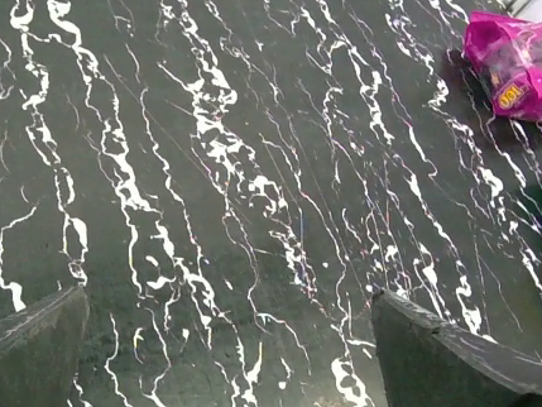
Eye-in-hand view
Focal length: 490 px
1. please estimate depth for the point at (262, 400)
Around 39 centimeters
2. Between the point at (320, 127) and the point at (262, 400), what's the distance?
Around 31 centimeters
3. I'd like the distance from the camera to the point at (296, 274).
Around 46 centimeters
